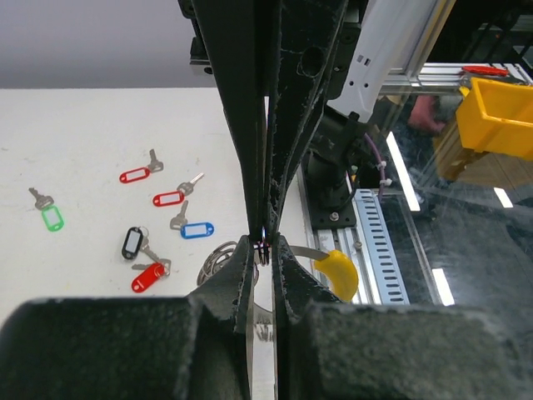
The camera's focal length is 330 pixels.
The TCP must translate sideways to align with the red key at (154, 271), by 0.153 m to the left.
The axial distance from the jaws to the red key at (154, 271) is 0.126 m.
